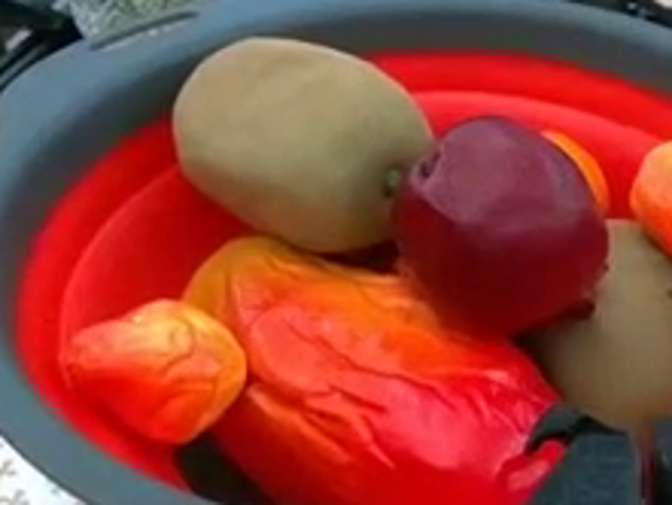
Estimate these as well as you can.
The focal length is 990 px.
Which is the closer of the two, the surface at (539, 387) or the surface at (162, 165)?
surface at (539, 387)
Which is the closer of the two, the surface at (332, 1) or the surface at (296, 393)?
surface at (296, 393)
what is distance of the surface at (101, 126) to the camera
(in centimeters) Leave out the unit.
26.6
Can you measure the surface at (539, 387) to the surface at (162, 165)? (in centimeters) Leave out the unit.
12.1
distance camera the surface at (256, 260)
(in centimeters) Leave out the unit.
25.2
